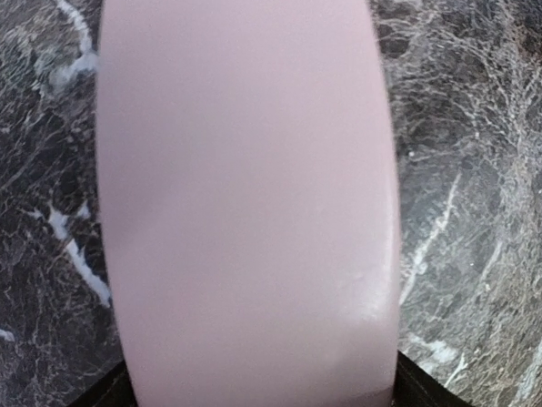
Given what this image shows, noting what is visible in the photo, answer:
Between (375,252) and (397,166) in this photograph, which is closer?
(375,252)

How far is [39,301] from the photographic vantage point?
0.295 feet

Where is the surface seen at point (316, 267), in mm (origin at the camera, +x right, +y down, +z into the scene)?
(11, 16, 77)

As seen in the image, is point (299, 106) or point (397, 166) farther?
point (397, 166)

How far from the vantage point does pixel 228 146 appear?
0.242ft

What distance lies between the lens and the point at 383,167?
77 millimetres

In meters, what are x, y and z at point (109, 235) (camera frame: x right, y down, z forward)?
(-0.041, 0.008, 0.071)

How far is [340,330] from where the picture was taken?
78 millimetres

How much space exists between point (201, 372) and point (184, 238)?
0.039 metres

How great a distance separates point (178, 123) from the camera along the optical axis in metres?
0.072

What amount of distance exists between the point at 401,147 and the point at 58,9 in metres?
0.142

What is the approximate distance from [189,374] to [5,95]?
0.124 metres

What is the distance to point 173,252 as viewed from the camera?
0.243 feet

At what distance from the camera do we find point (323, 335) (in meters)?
0.078

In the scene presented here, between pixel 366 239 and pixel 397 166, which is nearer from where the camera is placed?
pixel 366 239

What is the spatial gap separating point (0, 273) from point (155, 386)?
0.079m

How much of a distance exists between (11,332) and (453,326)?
178 millimetres

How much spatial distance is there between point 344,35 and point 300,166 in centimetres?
3.9

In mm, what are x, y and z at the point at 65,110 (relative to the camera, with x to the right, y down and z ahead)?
(-72, -33, 90)

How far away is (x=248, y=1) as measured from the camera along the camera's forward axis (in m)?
0.072

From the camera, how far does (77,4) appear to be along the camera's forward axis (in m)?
0.089
